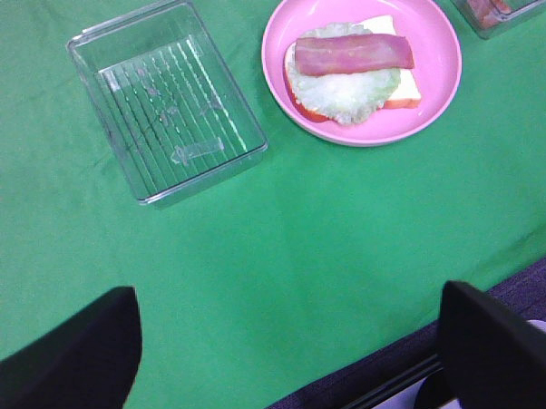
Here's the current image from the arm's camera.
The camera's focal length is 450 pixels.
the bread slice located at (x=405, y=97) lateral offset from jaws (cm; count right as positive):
12.8
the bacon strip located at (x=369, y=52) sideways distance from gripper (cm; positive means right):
9.1
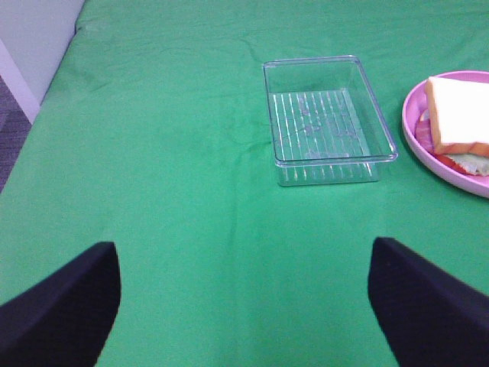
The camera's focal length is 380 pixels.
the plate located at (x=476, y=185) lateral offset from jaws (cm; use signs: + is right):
25.2
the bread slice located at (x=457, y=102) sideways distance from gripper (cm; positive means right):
25.6
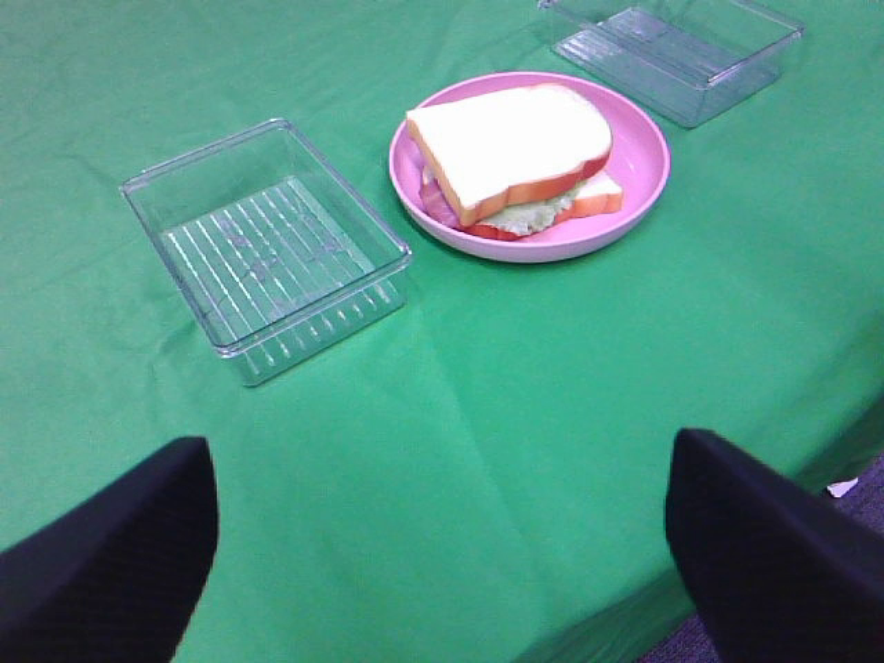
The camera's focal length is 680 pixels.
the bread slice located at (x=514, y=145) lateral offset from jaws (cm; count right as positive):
6.0
